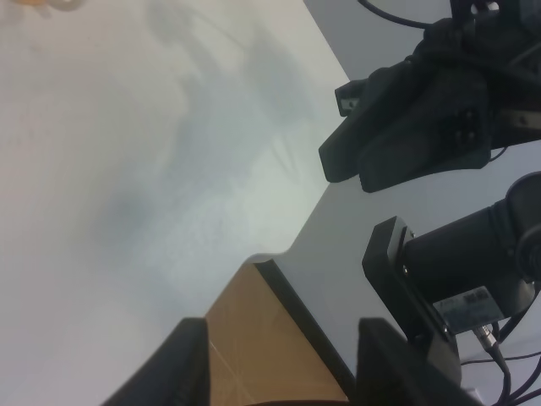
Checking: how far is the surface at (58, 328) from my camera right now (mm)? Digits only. 257
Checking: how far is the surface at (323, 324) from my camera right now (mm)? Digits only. 1577
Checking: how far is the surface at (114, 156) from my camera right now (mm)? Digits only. 307
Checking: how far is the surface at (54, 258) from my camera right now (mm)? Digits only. 262
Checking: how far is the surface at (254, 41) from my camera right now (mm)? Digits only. 497
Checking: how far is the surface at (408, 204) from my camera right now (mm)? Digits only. 1121
